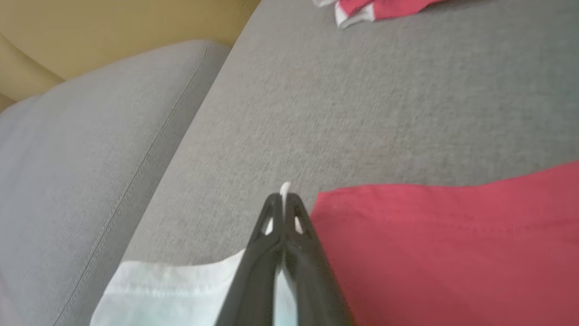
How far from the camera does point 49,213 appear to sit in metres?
0.358

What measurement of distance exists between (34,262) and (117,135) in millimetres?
213

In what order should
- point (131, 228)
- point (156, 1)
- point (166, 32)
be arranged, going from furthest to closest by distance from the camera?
point (166, 32), point (156, 1), point (131, 228)

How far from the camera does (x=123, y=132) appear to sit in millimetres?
384

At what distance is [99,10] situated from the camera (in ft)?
1.890

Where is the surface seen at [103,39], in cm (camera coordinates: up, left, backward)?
(33.4, 50.4, -67.9)

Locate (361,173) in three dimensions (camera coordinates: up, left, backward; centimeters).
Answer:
(-0.6, -3.8, -13.5)

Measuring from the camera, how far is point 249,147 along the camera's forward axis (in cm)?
19.1

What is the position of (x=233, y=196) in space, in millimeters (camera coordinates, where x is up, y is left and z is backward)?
(-23, 38, -172)

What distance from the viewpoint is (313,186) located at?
14.5 centimetres

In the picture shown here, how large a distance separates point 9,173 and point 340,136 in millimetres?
797

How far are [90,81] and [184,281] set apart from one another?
0.707 metres

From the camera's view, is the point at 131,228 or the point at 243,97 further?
the point at 131,228

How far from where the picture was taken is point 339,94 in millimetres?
174

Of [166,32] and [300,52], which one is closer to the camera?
[300,52]

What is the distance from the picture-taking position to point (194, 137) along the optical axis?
0.255 metres

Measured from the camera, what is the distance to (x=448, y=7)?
0.173 metres

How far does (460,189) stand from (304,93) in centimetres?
12.2

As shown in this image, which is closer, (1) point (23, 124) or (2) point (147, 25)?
(2) point (147, 25)

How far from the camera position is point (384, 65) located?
0.558 feet

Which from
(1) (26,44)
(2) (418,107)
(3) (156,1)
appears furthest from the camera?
(1) (26,44)

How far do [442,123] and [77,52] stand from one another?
1.083m

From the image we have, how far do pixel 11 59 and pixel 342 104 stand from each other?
1.639m
